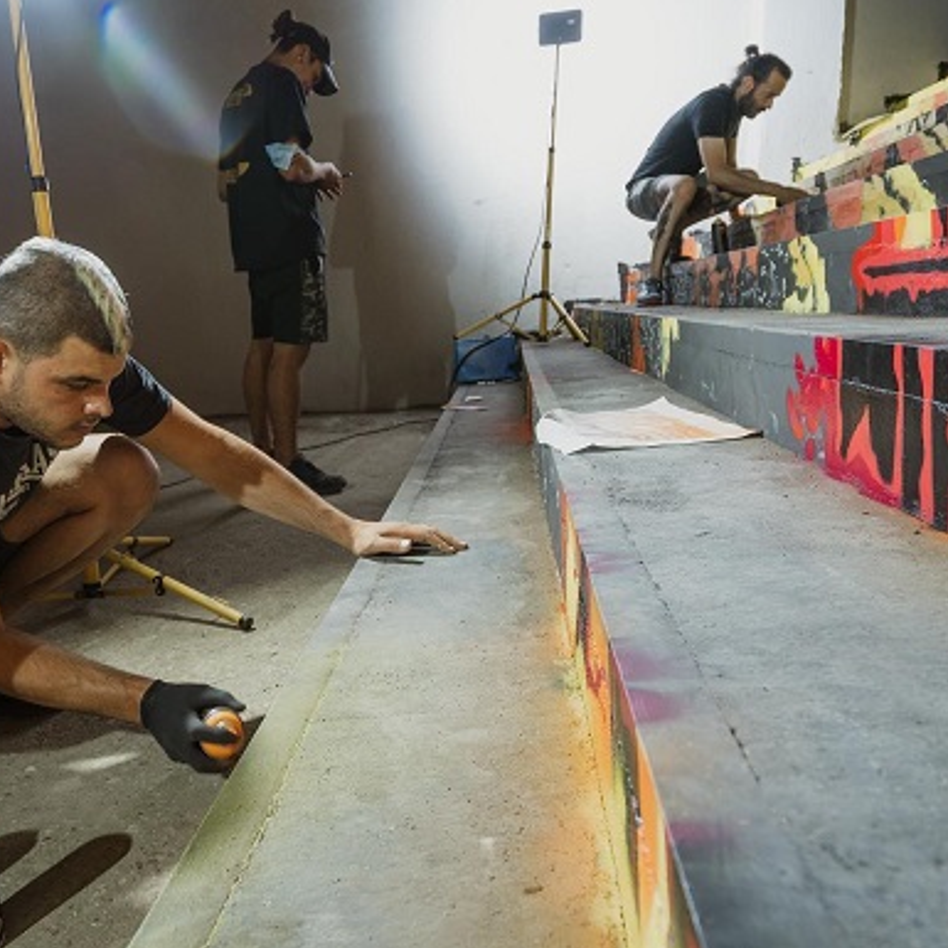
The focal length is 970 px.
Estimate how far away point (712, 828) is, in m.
0.64
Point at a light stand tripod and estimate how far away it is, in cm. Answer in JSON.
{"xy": [43, 185], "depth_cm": 201.0}
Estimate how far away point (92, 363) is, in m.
1.32
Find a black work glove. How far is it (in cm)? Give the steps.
Location: (185, 720)
Edge pixels: (151, 685), (230, 762)
Apparent span = √((230 - 151)² + (762 - 685)²) = 110 px
Actual span ≈ 13.7 cm
Distance = focal length × actual span / apparent span = 970 × 13.7 / 110 = 120.8 cm
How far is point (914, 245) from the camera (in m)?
1.55
